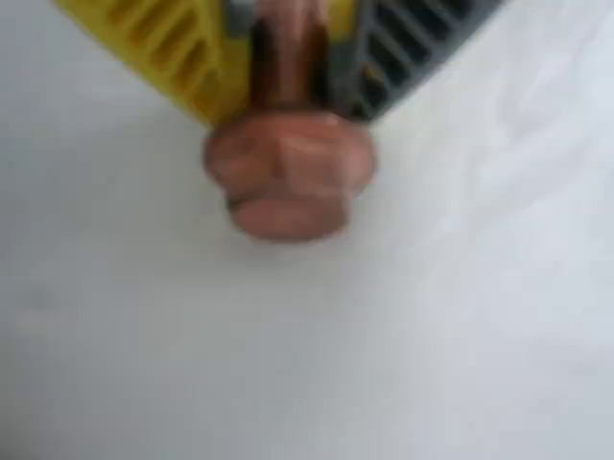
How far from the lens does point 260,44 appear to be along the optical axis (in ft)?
0.272

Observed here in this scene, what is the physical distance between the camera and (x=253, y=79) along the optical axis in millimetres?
83

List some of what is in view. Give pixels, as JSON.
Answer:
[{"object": "copper bolt", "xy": [288, 177]}, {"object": "white foam mat", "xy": [461, 335]}]

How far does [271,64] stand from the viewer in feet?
0.268
